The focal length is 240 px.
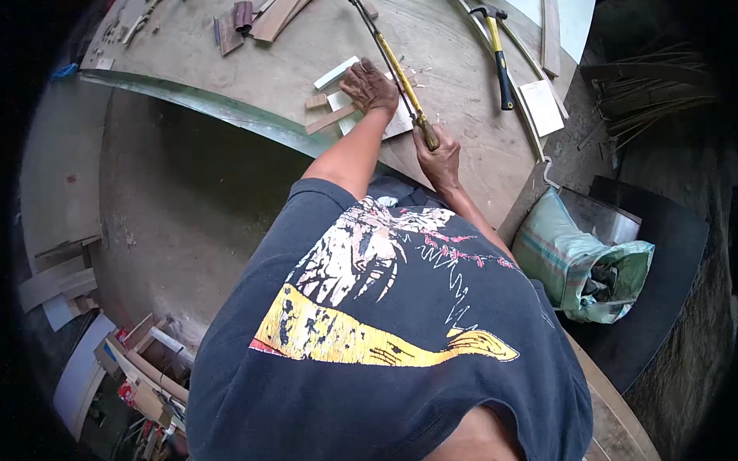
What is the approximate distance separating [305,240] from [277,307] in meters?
0.06

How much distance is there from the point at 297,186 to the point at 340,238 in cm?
8.2

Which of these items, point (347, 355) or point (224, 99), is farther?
point (224, 99)

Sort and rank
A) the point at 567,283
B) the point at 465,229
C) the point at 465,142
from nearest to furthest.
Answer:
the point at 465,229, the point at 465,142, the point at 567,283

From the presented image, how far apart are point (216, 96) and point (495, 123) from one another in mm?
676

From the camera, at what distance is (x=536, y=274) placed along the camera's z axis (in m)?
0.99

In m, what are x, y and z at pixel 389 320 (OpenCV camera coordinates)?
(0.013, 0.058, 0.146)

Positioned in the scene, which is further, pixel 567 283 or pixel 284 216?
pixel 567 283

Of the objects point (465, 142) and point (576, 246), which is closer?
point (465, 142)

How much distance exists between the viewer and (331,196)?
220 mm

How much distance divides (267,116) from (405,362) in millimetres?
553

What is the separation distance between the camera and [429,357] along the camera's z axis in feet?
0.47

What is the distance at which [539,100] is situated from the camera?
39.2 centimetres

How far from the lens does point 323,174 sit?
239 millimetres

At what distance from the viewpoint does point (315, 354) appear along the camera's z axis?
119mm

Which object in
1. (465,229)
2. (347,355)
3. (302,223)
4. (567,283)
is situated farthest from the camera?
(567,283)

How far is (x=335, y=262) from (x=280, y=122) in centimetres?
44.6

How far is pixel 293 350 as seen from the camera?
12.4cm

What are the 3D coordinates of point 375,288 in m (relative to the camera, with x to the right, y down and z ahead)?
(0.004, 0.038, 0.153)

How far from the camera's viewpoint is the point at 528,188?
1.24 m

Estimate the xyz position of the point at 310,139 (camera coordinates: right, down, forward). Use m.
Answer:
(-0.129, -0.201, 0.491)

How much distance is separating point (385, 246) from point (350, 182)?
99 millimetres

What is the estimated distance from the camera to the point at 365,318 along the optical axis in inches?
5.53
